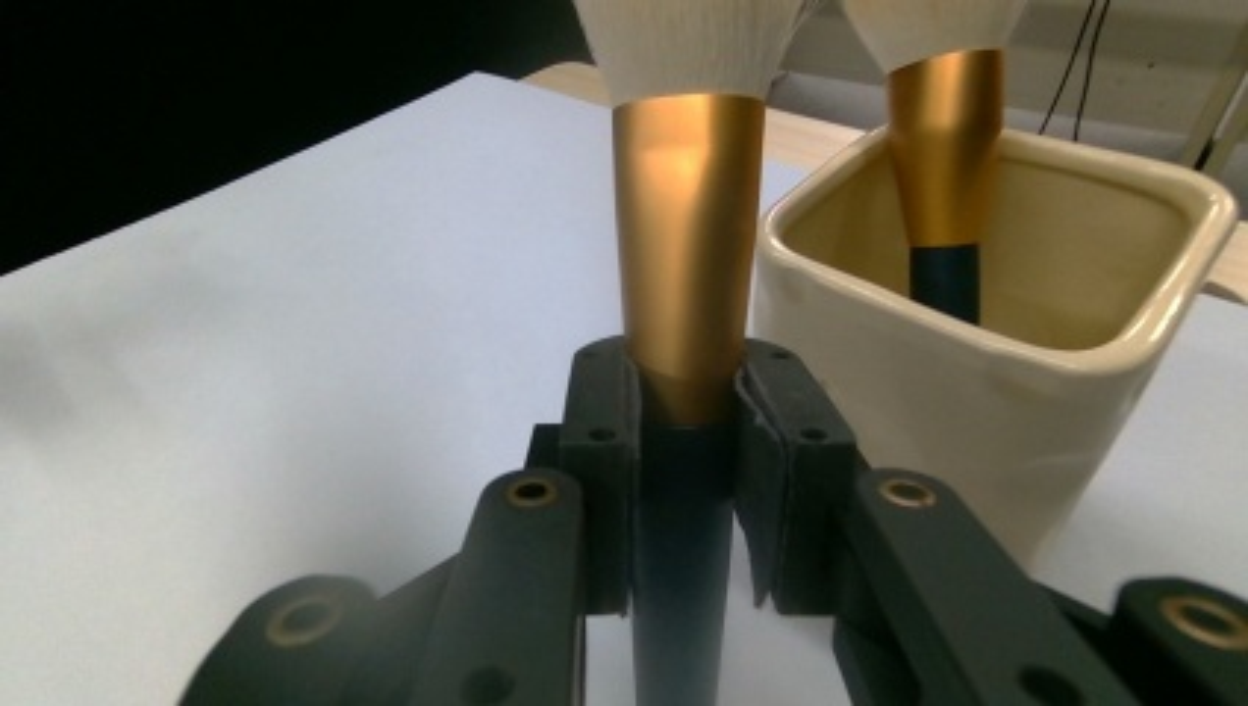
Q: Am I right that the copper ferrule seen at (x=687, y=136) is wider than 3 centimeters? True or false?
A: false
